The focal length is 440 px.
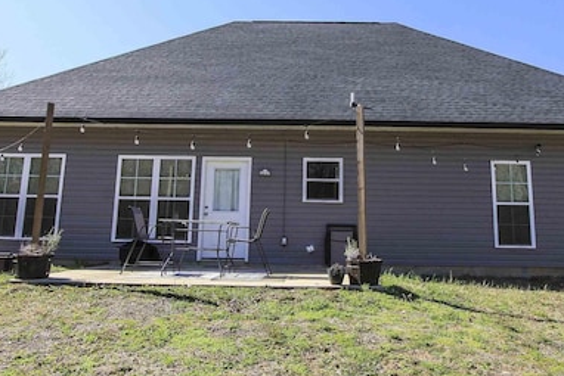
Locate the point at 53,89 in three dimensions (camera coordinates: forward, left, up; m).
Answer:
(9.40, 4.72, 2.08)

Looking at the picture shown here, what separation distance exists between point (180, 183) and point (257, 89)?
2472mm

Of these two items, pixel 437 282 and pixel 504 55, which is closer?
pixel 437 282

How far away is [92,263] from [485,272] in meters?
6.88

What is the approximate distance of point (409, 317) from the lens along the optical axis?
13.8ft

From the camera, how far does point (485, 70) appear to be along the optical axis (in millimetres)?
9703

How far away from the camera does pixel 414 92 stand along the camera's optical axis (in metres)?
8.75

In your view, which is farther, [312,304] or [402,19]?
[402,19]

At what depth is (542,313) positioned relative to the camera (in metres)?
4.75

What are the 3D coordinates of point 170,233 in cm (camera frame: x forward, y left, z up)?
(838, 204, -83)

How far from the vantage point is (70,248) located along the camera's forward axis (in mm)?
8377

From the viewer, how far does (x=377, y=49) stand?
10.8 metres

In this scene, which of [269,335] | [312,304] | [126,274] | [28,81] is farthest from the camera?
[28,81]

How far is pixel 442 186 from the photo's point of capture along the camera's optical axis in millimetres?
7964

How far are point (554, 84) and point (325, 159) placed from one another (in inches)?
211

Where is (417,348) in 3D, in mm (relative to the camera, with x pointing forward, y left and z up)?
(3363, -1037, -1220)

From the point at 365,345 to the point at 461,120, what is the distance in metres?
5.49

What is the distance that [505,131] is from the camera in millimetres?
7894

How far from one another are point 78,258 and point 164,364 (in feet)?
19.4

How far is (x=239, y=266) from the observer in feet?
25.3

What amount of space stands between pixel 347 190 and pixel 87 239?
483 cm

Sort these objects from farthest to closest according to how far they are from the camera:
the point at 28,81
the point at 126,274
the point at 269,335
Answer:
the point at 28,81 → the point at 126,274 → the point at 269,335

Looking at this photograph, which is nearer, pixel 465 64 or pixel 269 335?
pixel 269 335
